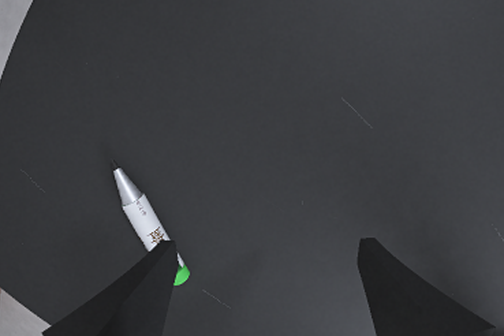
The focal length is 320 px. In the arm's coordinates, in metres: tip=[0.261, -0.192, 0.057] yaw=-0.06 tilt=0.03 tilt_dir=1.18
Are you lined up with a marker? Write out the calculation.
Marker: pixel (144, 217)
Spot straight below the gripper: (265, 184)
Error right in the picture ~ -0.073 m
Error up in the picture ~ -0.016 m
Picture right, in the arm's axes = (cos(yaw), sin(yaw)) = (cos(-0.06), sin(-0.06)) = (0.998, -0.060)
Picture up, in the arm's axes = (-sin(yaw), cos(yaw)) = (0.060, 0.998)
Move = error right * picture right + error up * picture up = -0.073 * (0.998, -0.060) + (-0.016) * (0.060, 0.998) = (-0.074, -0.012) m
Target = tip + move = (0.261, -0.192) + (-0.074, -0.012) = (0.187, -0.204) m
Length of the move = sqrt((-0.074)**2 + (-0.012)**2) = 0.075 m
Lined up (within 0.02 m)? 0.075 >= 0.02, so no
